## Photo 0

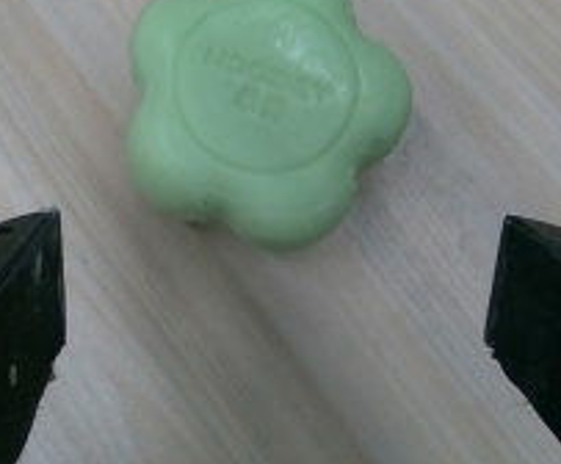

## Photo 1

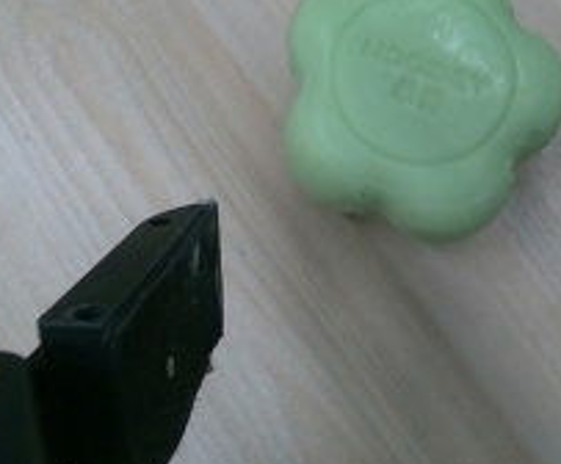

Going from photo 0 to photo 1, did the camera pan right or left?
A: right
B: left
B: left
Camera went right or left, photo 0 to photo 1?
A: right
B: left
B: left
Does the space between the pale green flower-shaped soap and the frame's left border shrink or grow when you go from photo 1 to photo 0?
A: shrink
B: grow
A: shrink
